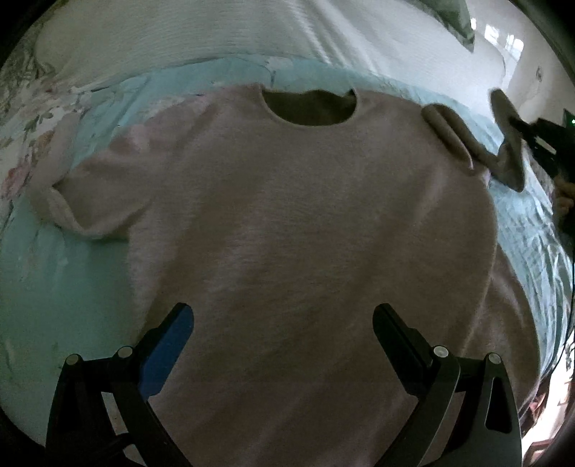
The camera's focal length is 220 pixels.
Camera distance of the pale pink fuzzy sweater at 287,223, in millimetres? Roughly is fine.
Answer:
The camera is 197 millimeters from the pale pink fuzzy sweater at 287,223.
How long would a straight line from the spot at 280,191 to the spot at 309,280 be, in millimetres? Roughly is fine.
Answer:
Just about 92 millimeters.
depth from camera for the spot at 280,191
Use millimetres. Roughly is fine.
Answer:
Looks like 212 millimeters.
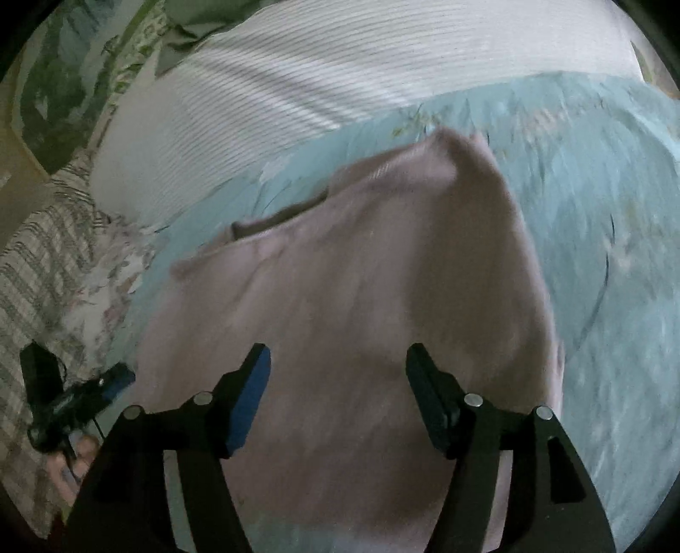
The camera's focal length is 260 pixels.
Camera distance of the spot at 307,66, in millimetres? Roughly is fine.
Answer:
The camera is 291 millimeters from the spot at 307,66.
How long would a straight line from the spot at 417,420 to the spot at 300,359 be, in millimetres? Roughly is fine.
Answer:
Just about 100 millimeters.
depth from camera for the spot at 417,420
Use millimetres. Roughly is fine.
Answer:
Looks like 119 millimeters.
